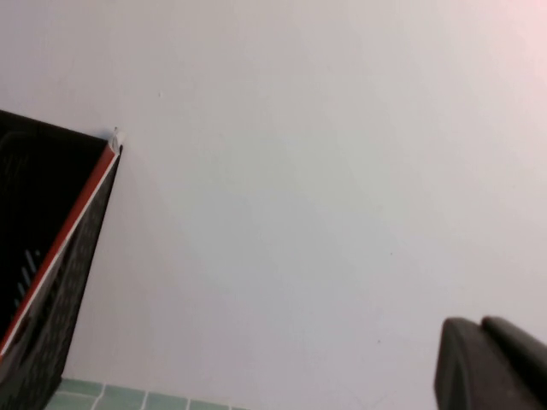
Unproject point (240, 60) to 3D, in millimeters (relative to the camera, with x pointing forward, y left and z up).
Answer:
(514, 26, 150)

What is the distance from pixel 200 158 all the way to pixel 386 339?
0.941 ft

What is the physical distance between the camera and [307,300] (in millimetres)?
563

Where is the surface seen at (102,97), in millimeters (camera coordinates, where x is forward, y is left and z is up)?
(511, 162, 112)

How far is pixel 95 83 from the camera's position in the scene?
0.51 meters

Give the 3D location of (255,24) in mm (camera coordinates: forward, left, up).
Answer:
(510, 11, 184)

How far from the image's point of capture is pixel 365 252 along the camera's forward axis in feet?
1.83

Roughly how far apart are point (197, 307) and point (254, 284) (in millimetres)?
65

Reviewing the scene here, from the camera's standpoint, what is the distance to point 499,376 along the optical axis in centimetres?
8.6

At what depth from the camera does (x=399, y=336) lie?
1.898ft

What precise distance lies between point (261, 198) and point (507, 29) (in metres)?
0.30

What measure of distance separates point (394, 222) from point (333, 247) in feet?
0.23

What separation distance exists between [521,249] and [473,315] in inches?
3.53

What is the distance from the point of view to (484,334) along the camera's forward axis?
0.336 ft

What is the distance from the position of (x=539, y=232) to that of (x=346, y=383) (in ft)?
0.88

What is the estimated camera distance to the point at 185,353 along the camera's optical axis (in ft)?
1.85

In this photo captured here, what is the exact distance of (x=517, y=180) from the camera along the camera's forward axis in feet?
1.83

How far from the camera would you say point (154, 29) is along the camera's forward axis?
1.654 ft
